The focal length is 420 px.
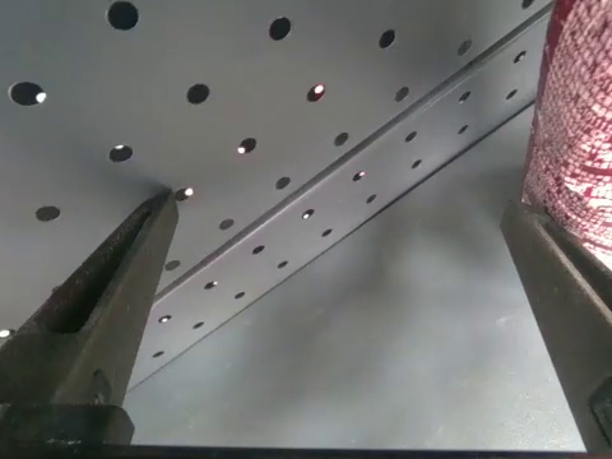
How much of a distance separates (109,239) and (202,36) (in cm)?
5.2

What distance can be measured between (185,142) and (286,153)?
0.114 feet

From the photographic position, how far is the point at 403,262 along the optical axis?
7.53 inches

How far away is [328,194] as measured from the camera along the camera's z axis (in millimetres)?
164

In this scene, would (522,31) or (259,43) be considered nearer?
(259,43)

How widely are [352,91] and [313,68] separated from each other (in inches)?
0.77

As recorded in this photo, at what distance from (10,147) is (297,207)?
9.5 centimetres

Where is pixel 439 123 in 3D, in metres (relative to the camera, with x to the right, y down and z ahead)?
(0.053, -0.042, 0.166)

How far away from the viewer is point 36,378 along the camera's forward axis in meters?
0.068

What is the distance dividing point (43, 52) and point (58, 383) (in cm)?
5.9

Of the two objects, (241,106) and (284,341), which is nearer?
(241,106)

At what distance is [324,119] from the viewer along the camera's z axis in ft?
0.427

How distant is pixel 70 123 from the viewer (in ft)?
0.292

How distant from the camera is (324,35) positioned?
10.6 centimetres

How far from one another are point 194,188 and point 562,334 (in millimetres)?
103

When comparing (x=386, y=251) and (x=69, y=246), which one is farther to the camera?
(x=386, y=251)

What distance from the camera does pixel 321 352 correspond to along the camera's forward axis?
18.8 cm

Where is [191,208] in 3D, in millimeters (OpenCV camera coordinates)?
(-36, -7, 131)

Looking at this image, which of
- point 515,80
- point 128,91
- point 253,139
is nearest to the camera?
point 128,91

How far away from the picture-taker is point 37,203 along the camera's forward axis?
0.328 ft

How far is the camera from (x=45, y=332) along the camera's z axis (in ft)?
0.249

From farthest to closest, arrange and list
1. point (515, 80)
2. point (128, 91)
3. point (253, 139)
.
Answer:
point (515, 80) > point (253, 139) > point (128, 91)

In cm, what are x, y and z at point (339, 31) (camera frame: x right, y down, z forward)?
(0.9, -5.1, 10.7)
